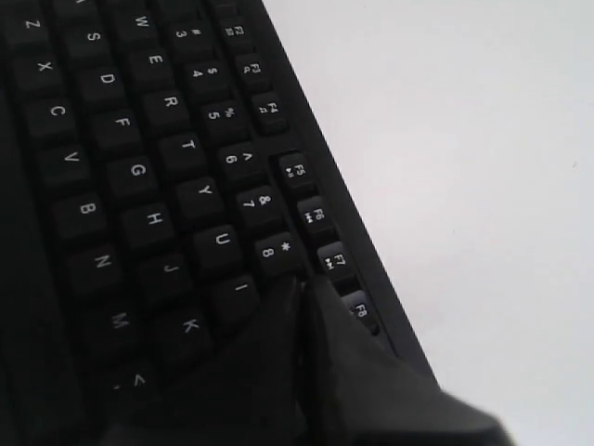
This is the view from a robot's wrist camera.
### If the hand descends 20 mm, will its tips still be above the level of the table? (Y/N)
Y

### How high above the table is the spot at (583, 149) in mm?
It's 0 mm up.

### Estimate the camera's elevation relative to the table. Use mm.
The camera is at 176 mm.

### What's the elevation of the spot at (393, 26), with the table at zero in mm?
It's 0 mm up.

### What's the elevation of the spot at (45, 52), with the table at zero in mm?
Its height is 22 mm.

